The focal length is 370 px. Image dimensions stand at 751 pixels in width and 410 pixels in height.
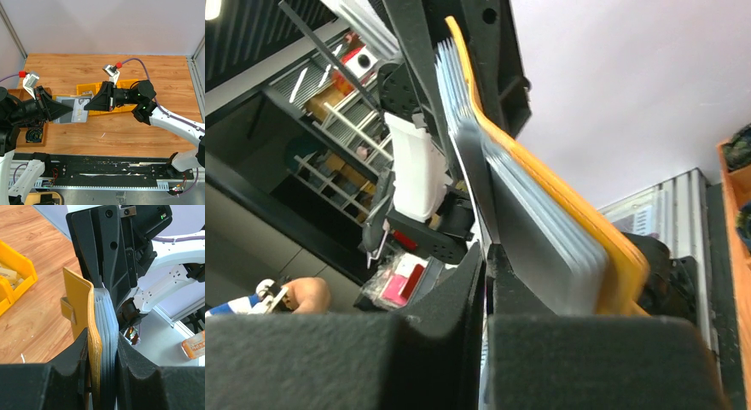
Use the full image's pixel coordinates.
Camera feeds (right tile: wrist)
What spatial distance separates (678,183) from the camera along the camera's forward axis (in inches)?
26.51

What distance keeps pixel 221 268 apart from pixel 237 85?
1895mm

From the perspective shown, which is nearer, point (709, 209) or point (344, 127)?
point (709, 209)

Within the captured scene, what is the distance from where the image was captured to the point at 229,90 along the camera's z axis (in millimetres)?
3832

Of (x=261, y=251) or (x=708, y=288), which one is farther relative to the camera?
(x=261, y=251)

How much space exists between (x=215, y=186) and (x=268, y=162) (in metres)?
0.58

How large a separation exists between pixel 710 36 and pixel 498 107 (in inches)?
19.71

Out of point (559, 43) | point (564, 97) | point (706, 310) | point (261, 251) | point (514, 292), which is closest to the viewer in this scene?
point (514, 292)

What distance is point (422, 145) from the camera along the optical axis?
40.1cm

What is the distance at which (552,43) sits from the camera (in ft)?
1.97

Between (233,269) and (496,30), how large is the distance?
15.544 feet

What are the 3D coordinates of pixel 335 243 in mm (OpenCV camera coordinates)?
(-1575, 431, 4195)

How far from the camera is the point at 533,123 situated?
72.3cm

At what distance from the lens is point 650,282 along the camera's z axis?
1.357 feet

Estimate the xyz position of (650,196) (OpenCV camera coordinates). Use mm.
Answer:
(346, -16, 708)

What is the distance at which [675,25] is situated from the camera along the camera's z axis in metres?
0.51

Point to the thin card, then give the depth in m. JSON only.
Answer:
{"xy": [473, 183], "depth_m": 0.139}

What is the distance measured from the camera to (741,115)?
0.56 metres
